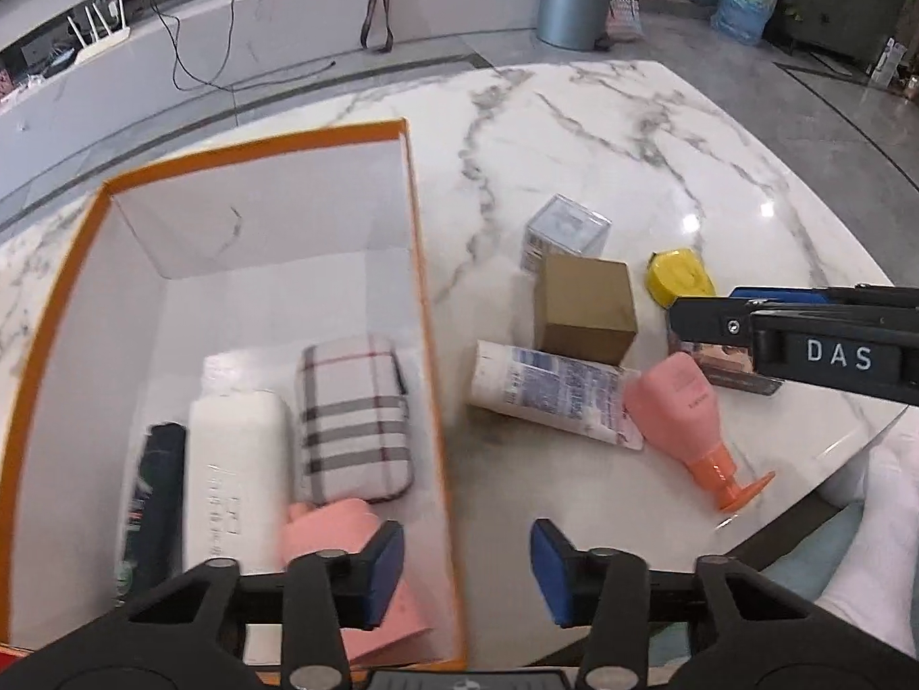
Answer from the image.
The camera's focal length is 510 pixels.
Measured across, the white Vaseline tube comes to 4.3 centimetres.
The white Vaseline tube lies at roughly 29.1 centimetres from the camera.
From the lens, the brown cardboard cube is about 28.8 centimetres away.
